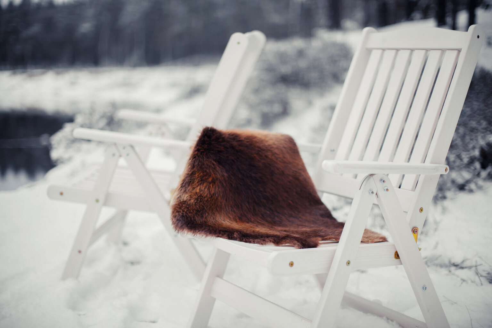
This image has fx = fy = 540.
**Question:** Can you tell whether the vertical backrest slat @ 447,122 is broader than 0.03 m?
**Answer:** yes

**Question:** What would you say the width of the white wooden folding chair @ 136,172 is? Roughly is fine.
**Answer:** 0.7 m

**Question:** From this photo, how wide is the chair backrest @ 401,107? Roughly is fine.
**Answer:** 0.4 m

